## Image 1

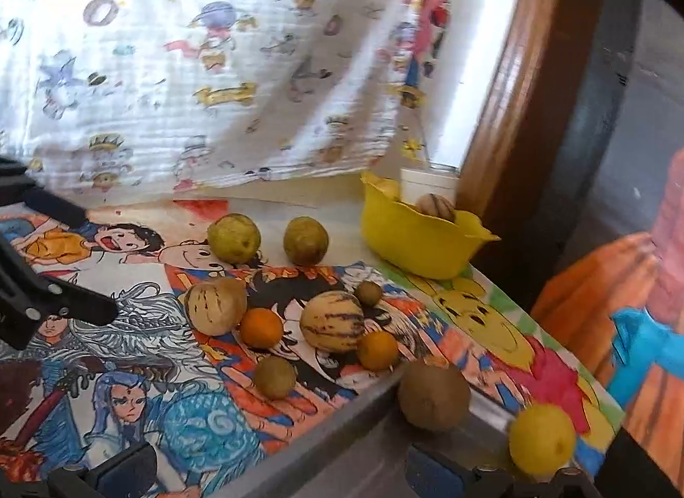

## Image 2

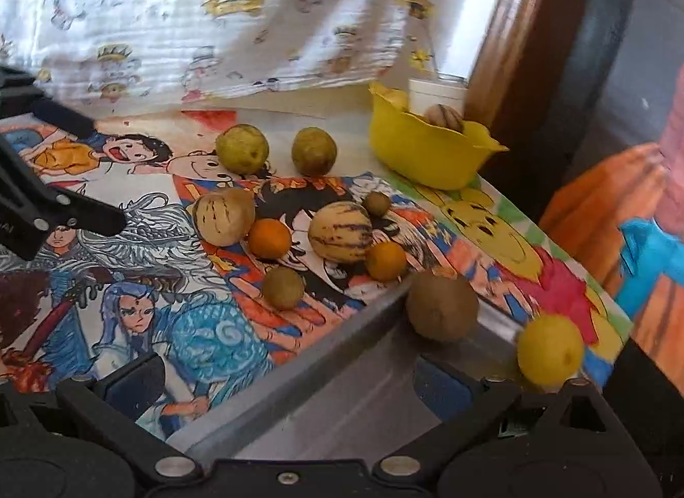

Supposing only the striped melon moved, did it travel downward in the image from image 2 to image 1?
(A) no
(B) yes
(B) yes
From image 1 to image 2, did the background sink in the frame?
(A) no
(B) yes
(A) no
